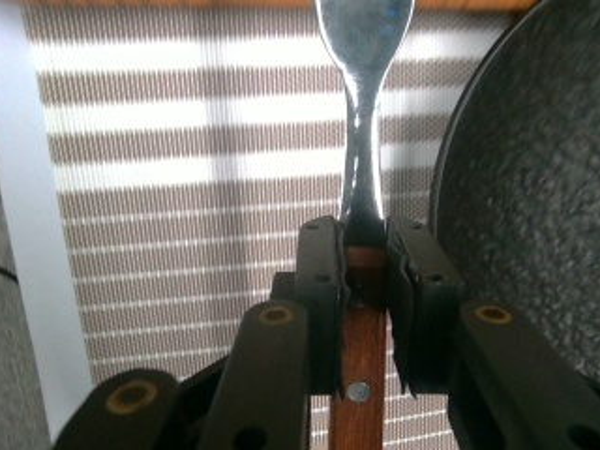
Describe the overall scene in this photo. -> A dark two-fingered gripper holds a utensil with a reddish-brown handle and a shiny metal neck, its far end cut off at the top of the frame. Below it is a striped, woven-looking mat in brown and white. A rounded black object with a textured surface sits to the right, and a pale strip runs along the left side.
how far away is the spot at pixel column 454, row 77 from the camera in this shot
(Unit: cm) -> 17.3 cm
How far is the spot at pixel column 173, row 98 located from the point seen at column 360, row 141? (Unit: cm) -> 10.3 cm
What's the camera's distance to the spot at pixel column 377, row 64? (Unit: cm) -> 8.7 cm
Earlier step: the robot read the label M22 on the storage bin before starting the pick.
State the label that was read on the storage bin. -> M22
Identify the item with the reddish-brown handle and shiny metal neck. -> It is a utensil, though its far end is out of view, so its exact type isn't clear.
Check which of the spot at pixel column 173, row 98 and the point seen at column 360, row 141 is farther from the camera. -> the spot at pixel column 173, row 98
